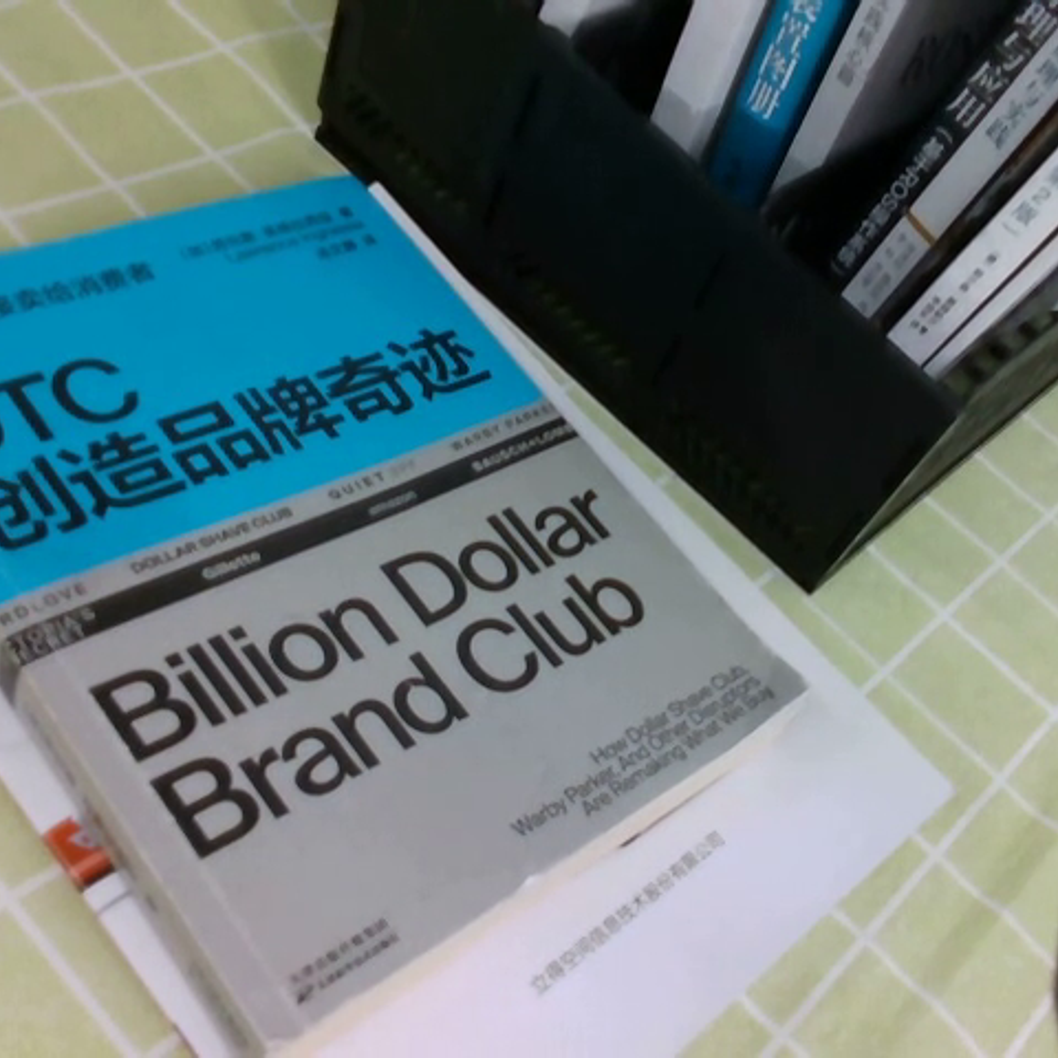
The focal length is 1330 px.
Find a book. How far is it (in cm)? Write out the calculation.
Position in the image: (289, 563)
Edge pixels: (30, 722), (537, 389)
Span in the image = √((537 - 30)² + (722 - 389)²) = 607 px
Physical span ≈ 17.1 cm
Distance = focal length · physical span / span in the image = 1330 · 17.1 / 607 = 37.5 cm
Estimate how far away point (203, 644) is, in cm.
32.0
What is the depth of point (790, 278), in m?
0.383
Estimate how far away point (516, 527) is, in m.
0.374
